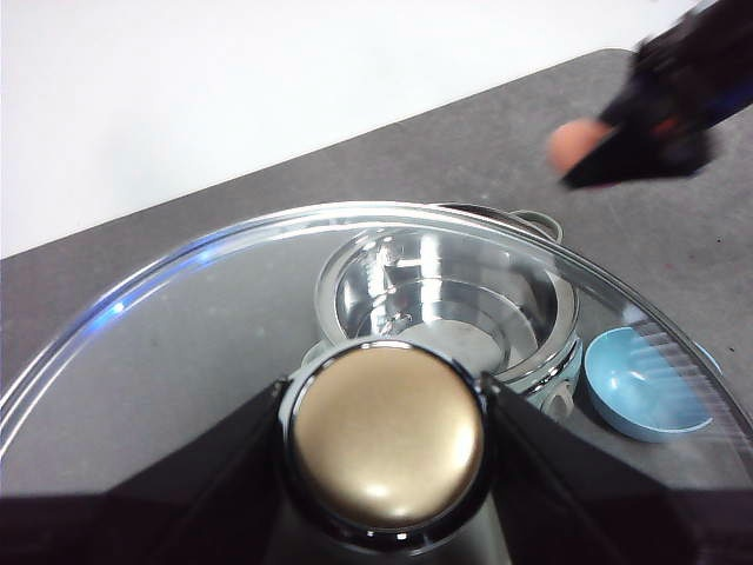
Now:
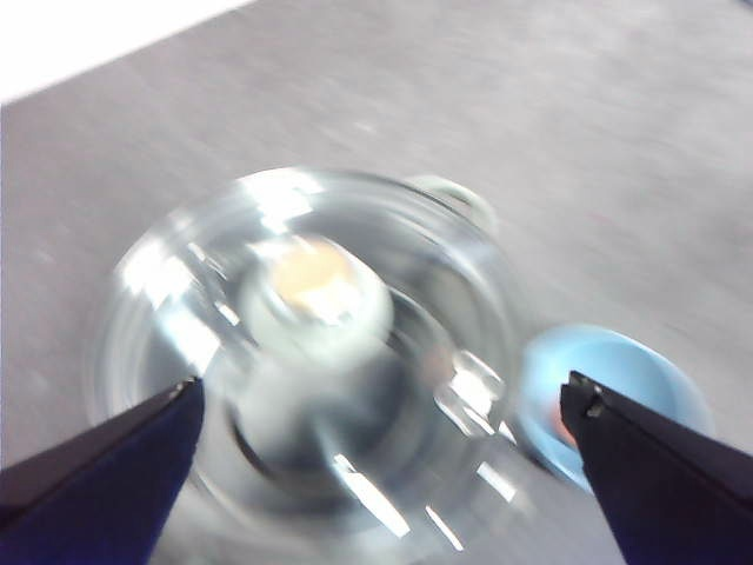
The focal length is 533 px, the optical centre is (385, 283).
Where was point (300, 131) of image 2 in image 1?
[437, 197]
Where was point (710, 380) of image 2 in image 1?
out of view
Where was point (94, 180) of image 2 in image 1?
hidden
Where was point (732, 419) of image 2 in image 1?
out of view
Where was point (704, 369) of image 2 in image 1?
[744, 373]
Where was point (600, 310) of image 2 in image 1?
hidden
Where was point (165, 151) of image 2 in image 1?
hidden
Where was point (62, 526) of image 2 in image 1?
on the gripper
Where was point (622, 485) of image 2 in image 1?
on the gripper
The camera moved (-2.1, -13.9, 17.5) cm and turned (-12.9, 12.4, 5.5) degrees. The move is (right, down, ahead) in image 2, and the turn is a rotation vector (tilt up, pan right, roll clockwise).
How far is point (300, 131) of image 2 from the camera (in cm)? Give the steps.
Same point in image 1: (437, 197)
Lens distortion: small
Corrected for the turn = (437, 197) rotated by (12.9, -12.4, -5.5) degrees = (305, 67)
Parallax in y = 67 - 131 = -64 px
Pixels from centre = 67 - 283 = -216 px
Depth = (focal length * move down - pixels from centre * move ahead) / parallax = (533 * (-13.9) - (-216) * 17.5) / (-64) = (-7408.7 - (-3780)) / (-64) = -3628.7 / (-64) = 56.7 cm
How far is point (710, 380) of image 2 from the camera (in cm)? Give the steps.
Same point in image 1: out of view, so can't triangulate
Depth by eye: about 43.7 cm
